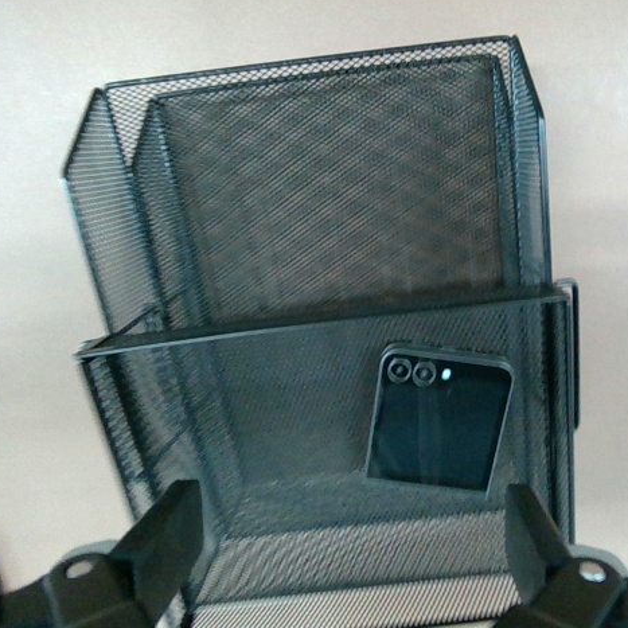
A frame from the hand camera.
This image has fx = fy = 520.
> Looking at the slim black phone at (441, 400), how wide is it? A rough figure will do.
70 mm.
